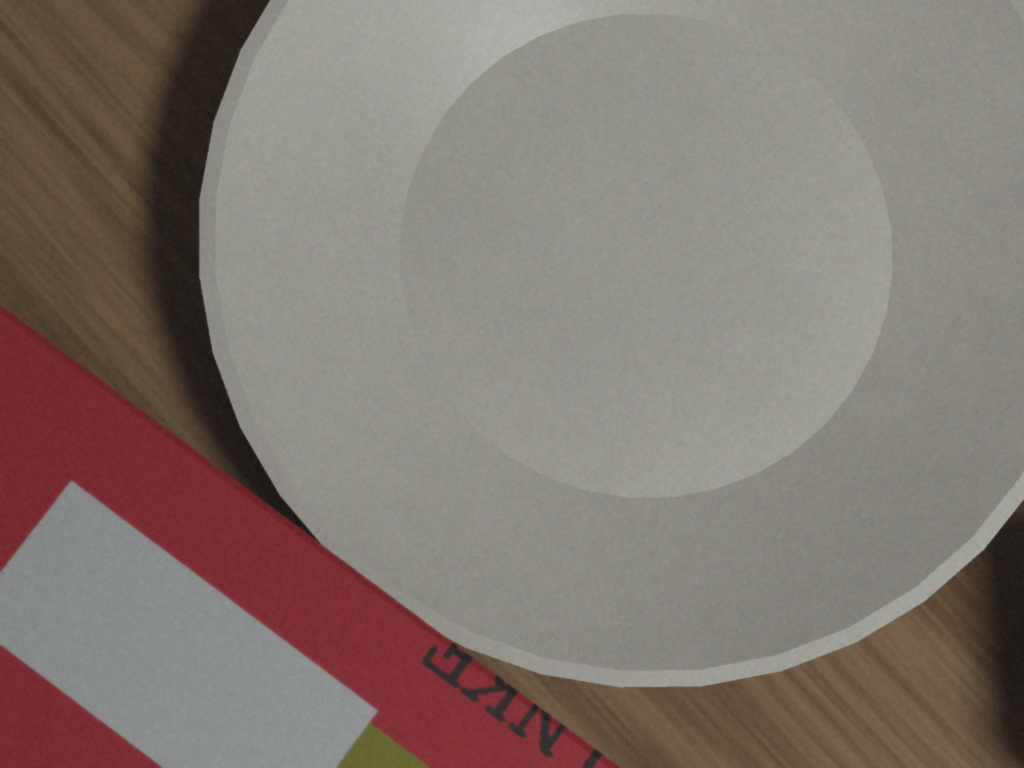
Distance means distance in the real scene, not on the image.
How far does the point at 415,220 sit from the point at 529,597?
78mm

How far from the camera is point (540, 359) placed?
538 millimetres

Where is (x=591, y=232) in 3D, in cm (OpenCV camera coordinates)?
(1.5, -2.9, 54.2)

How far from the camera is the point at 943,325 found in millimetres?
535

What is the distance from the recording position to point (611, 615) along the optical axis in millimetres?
518

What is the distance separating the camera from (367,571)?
1.681 ft

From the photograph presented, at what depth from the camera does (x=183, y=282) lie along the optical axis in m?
0.544

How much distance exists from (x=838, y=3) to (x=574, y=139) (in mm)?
57

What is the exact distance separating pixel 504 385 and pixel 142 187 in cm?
8.1

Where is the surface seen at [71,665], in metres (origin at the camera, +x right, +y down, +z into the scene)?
(-0.049, 0.031, 0.314)

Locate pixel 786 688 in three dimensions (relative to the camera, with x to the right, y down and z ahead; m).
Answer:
(0.052, 0.058, 0.534)

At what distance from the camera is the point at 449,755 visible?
1.026 ft

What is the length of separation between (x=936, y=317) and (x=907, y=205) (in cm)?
2.3

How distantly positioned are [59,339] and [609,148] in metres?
0.112

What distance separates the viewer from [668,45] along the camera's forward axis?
0.547 m

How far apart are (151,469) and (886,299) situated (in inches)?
9.90

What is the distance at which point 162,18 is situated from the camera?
55.2cm

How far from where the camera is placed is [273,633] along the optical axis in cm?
31.5
